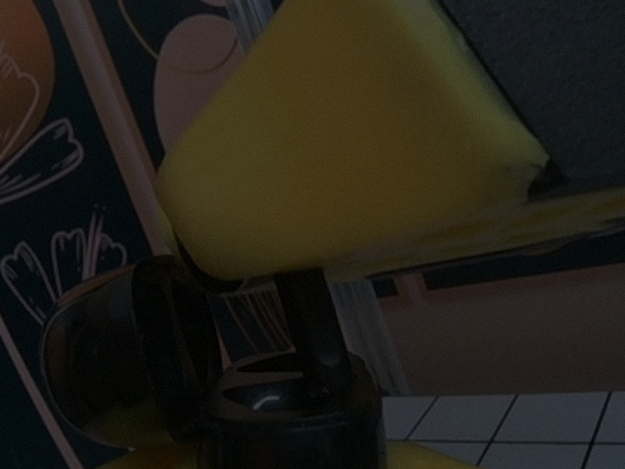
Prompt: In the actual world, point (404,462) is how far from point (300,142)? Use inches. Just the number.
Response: 1.6

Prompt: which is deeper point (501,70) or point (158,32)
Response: point (158,32)

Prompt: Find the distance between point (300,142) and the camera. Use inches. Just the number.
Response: 2.8

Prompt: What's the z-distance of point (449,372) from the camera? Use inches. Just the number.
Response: 35.5

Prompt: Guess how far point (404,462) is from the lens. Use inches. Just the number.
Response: 3.2

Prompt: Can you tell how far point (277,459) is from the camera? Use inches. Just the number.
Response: 2.5

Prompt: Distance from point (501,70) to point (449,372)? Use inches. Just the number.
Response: 34.5

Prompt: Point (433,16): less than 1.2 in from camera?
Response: No.

